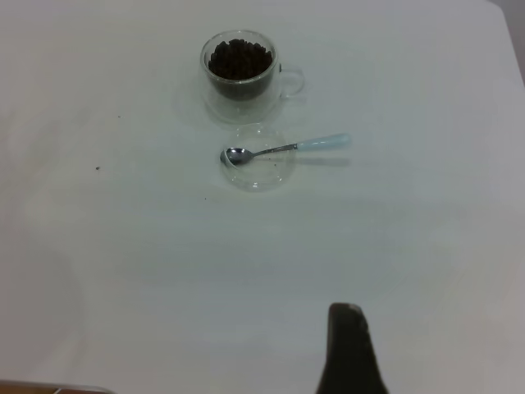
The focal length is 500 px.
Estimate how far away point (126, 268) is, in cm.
50.7
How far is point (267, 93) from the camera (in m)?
0.598
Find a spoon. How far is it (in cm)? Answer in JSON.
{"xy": [239, 156], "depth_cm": 57.5}
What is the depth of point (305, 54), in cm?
66.2
